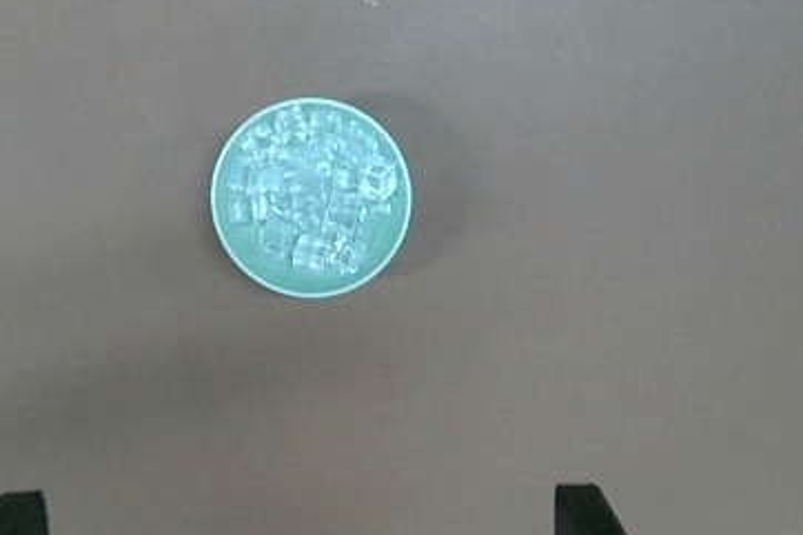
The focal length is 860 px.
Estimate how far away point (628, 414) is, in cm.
64.2
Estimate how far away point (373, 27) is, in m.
0.614
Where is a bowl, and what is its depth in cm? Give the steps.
Position in the image: (313, 198)
Endpoints: (211, 198), (411, 198)
Size in pixels = 411 − 211 = 200 px
Physical size ≈ 13.6 cm
Distance from the camera = focal length × physical size / size in pixels = 860 × 13.6 / 200 = 58.5 cm
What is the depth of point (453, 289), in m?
0.634
